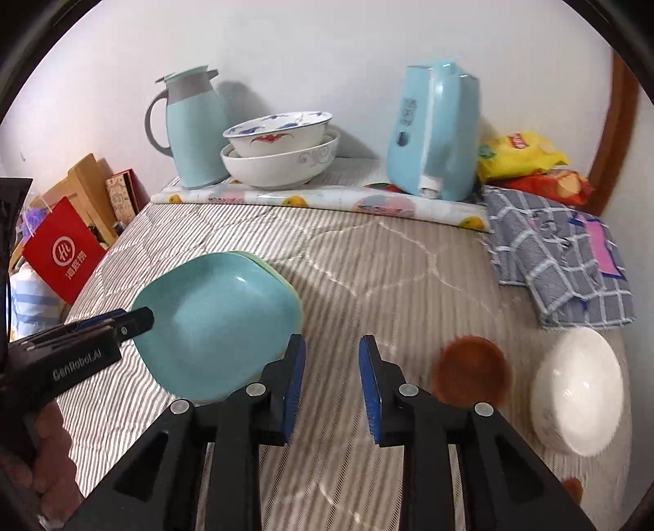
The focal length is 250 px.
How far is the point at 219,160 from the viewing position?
0.409 m

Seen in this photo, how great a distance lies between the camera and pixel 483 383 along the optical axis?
0.169 metres

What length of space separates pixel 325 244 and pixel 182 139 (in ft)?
1.118

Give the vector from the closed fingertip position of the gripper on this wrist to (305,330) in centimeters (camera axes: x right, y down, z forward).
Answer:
(-2.6, 1.3, 10.6)

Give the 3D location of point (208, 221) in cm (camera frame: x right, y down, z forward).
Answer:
(-19.5, -9.0, 35.7)

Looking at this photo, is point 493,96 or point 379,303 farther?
point 493,96

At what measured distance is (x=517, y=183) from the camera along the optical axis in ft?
1.018

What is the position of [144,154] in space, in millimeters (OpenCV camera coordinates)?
(-559, -370, 524)

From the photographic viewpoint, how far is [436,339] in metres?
0.220

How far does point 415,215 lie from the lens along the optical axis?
313 millimetres

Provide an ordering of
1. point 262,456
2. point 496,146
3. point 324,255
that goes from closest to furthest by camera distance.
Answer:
point 262,456 → point 324,255 → point 496,146

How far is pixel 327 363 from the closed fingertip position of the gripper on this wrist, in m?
0.093

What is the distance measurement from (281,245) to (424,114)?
254mm

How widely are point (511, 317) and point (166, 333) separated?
0.364 metres

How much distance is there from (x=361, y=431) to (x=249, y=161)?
1.109 feet

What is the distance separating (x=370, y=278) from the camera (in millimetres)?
269

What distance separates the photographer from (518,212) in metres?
0.235

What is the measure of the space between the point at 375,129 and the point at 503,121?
0.260 meters

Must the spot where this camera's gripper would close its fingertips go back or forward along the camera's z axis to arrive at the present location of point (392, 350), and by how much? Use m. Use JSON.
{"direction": "forward", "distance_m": 0.088}

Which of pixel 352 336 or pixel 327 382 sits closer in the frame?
pixel 327 382

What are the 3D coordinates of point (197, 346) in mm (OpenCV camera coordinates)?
(-129, 65, 210)

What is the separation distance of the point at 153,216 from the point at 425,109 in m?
0.496

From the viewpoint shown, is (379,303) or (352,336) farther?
(379,303)

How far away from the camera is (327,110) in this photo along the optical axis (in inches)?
15.88

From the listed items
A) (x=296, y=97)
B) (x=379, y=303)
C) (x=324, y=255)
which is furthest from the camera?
(x=296, y=97)

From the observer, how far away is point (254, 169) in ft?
1.044

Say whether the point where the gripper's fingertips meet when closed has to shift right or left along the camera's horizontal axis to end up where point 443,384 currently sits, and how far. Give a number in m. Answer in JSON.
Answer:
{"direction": "right", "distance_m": 0.086}
